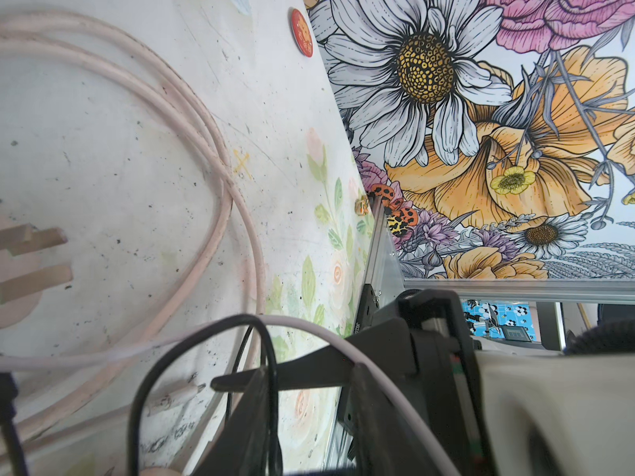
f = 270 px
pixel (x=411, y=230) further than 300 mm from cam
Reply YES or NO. YES
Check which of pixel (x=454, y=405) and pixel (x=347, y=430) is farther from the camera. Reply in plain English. Pixel (x=347, y=430) is more distant.
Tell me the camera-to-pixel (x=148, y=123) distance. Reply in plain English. Around 153 mm.
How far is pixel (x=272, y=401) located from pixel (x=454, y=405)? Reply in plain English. Best guess: 65 mm.
